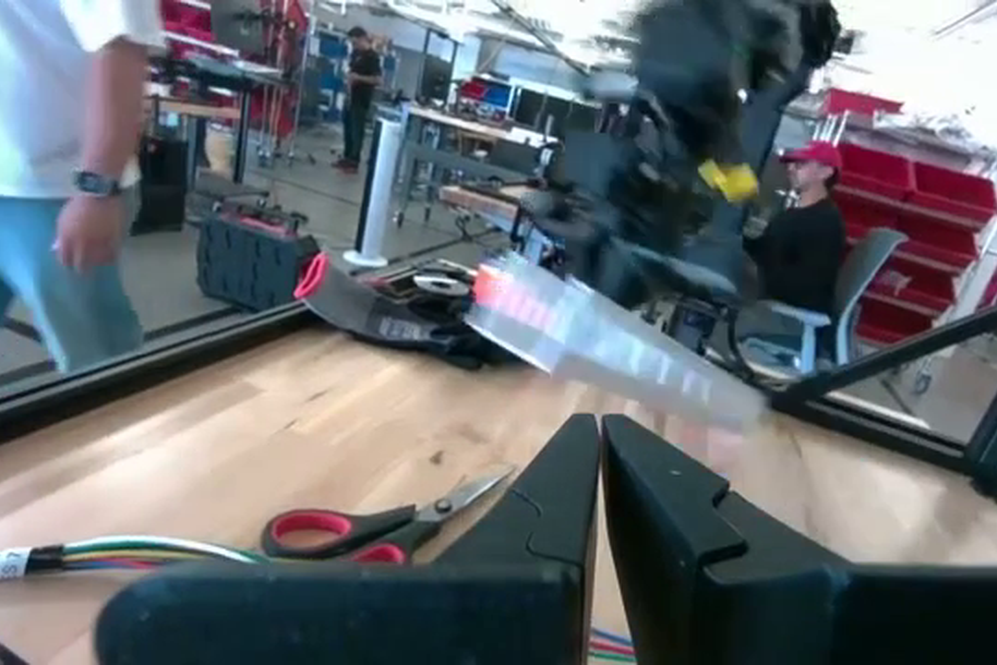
| end effector centering move for the white label at (0, 564) | left: 234 millimeters, down: 117 millimeters |
| fingers to the white label at (0, 564) forward along the gripper's axis | 102 millimeters |
